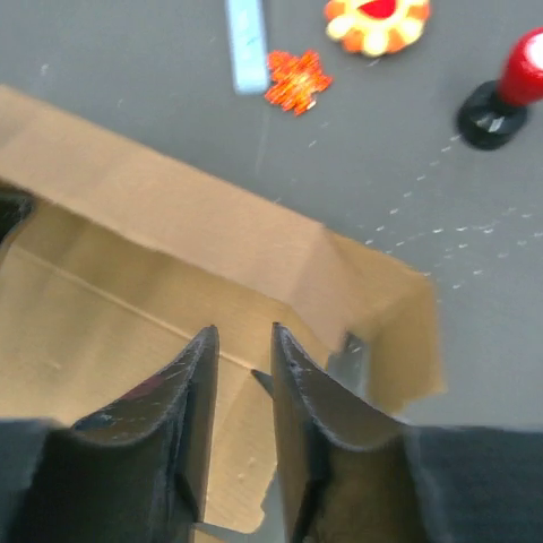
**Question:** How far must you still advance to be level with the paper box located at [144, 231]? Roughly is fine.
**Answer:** 5 cm

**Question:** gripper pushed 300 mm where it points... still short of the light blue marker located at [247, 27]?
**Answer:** no

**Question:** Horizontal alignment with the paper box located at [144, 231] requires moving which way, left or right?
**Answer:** left

